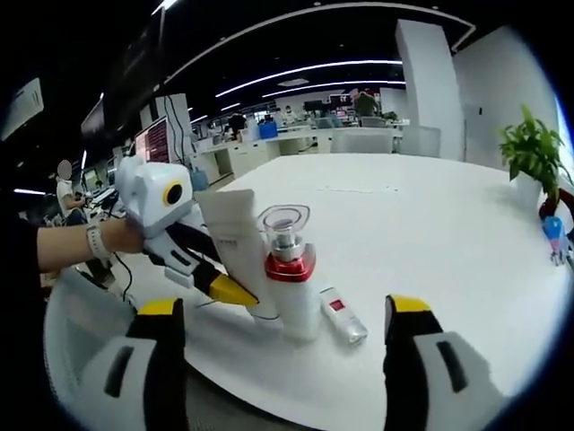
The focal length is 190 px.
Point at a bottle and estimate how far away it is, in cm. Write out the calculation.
Pixel: (291, 258)
Opposite edges: (266, 276), (313, 271)
Size in the image = √((313 - 266)² + (276 - 271)²) = 47 px
Physical size ≈ 3.7 cm
Distance = focal length · physical size / size in the image = 190 · 3.7 / 47 = 15.0 cm
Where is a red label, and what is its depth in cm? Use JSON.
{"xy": [337, 304], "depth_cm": 20.1}
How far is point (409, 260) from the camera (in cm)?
26.7
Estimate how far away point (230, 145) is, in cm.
294.2
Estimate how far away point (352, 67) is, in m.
3.813
